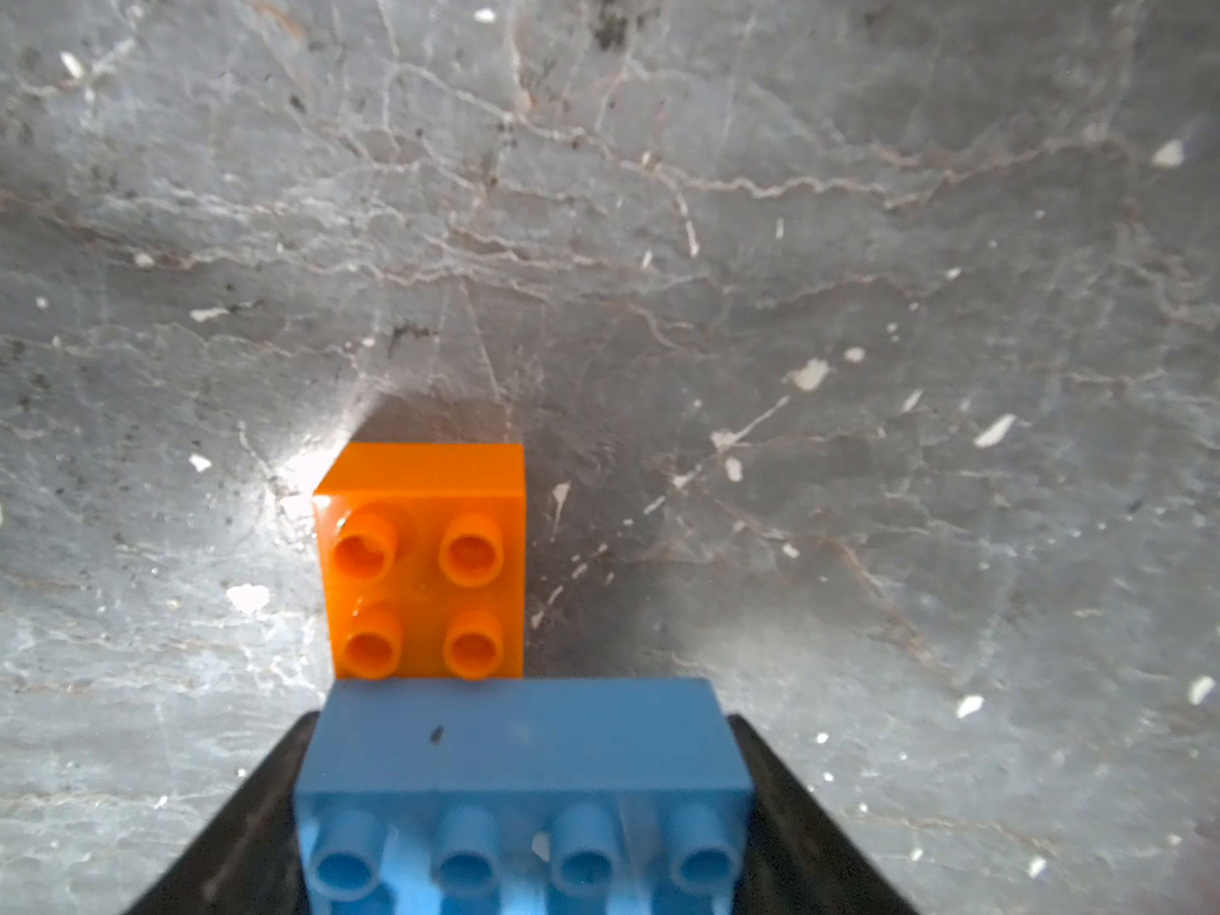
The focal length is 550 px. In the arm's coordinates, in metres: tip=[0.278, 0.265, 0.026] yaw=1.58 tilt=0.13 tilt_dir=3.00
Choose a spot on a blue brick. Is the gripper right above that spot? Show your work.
Blue brick: at (519, 749)
Where the gripper would land: (534, 740)
Error right in the image: about -0.003 m
Error up in the image: about 0.015 m
Image right, in the arm's axes = (cos(yaw), sin(yaw)) = (cos(1.58), sin(1.58)) = (-0.009, 1.000)
Image up, in the arm's axes = (-sin(yaw), cos(yaw)) = (-1.000, -0.009)
Move = error right * image right + error up * image up = -0.003 * (-0.009, 1.000) + 0.015 * (-1.000, -0.009) = (-0.015, -0.003) m
Goal = tip + move = (0.278, 0.265) + (-0.015, -0.003) = (0.263, 0.262) m
Length of the move = sqrt((-0.015)^2 + (-0.003)^2) = 0.015 m
Lined up (within 0.02 m)? 0.015 < 0.02, so yes
